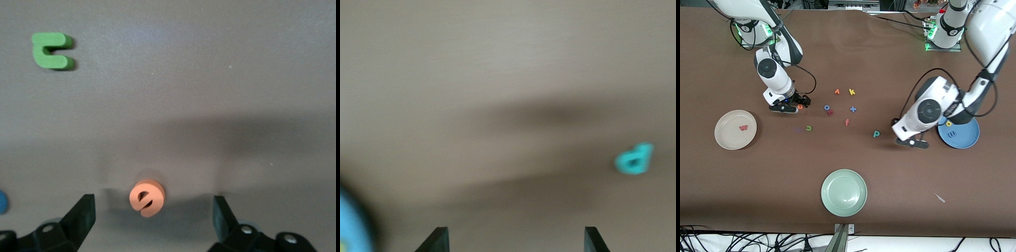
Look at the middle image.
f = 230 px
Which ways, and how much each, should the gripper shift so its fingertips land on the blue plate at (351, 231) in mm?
179 millimeters left, 36 millimeters down and 73 millimeters forward, relative to the hand.
